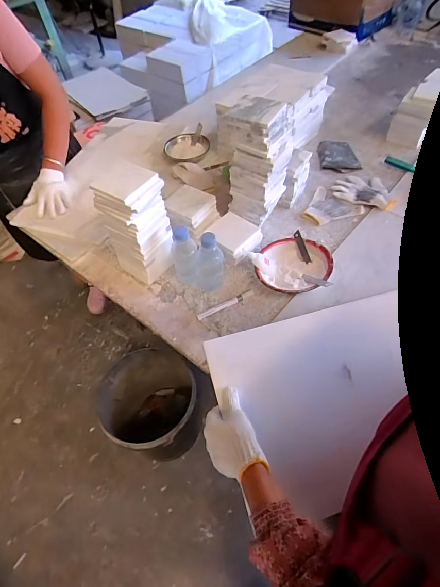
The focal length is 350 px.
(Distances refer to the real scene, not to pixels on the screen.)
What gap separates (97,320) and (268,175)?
1373 millimetres

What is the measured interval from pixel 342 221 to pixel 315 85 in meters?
0.46

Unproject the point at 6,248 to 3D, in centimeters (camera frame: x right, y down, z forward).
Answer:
(-131.8, -27.9, 216.9)

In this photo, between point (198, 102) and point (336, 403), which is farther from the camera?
point (198, 102)

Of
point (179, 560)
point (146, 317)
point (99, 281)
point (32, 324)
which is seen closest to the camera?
point (146, 317)

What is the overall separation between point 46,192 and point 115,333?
0.89m

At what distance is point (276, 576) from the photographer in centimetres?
36.7

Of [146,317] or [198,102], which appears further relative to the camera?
[198,102]

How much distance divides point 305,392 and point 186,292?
1.260 ft

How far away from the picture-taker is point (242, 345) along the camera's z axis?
2.020ft

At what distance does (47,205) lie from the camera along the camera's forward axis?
41.60 inches

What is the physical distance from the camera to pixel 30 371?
1.71 metres

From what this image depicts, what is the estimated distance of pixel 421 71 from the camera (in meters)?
1.48

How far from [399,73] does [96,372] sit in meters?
1.89

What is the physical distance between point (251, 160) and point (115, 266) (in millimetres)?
441

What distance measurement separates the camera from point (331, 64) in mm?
1555

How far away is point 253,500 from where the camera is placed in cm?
42.8

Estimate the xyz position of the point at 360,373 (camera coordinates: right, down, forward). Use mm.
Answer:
(247, 140, 615)

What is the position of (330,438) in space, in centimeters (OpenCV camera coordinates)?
(18.3, 24.2, 58.4)

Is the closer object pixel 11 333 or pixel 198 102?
pixel 198 102

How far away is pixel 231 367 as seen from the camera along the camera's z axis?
608 millimetres

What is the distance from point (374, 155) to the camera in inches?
44.61

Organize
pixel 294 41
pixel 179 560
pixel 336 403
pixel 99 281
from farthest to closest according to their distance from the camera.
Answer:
pixel 294 41 > pixel 179 560 > pixel 99 281 > pixel 336 403
